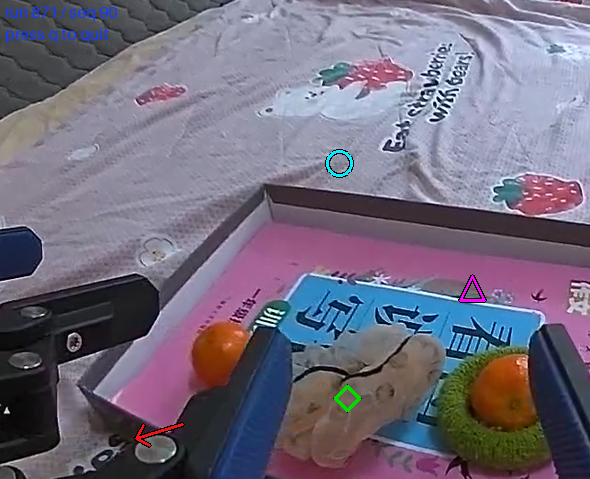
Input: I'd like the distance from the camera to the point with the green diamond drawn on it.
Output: around 24.3 centimetres
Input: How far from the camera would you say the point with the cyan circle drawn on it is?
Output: around 50.7 centimetres
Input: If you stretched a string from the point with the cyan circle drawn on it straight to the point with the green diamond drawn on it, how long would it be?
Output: around 29.8 centimetres
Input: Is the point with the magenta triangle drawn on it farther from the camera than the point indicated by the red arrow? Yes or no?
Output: yes
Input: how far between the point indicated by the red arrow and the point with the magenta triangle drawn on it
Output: around 22.9 centimetres
